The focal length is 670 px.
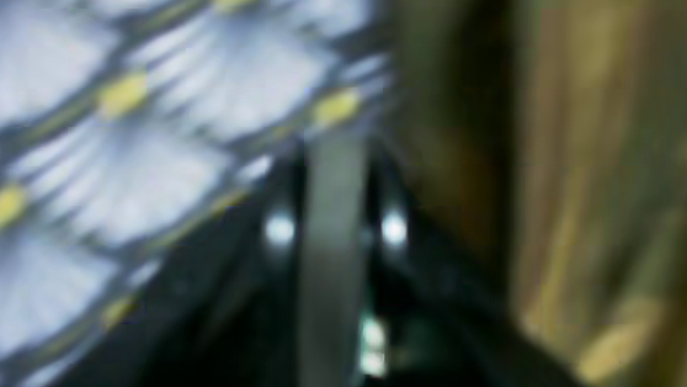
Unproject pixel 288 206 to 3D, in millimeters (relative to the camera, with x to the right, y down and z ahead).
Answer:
(-8, 2, 100)

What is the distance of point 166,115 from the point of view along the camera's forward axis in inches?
4.36

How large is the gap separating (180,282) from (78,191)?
0.04m

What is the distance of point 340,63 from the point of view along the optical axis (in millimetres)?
119

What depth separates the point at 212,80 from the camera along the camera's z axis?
11.3 centimetres

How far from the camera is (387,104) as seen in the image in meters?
0.12

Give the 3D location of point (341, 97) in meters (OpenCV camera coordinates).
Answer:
(0.000, -0.017, 0.119)

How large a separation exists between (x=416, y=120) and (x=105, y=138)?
51mm

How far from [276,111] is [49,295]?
5.0cm

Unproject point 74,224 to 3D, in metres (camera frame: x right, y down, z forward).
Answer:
(-0.045, 0.005, 0.109)

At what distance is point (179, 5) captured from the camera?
108 mm

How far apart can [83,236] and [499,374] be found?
72mm

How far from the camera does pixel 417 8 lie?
0.367 ft

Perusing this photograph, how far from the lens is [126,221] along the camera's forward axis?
0.11m

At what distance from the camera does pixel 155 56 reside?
4.26 inches

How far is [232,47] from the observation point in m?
0.11
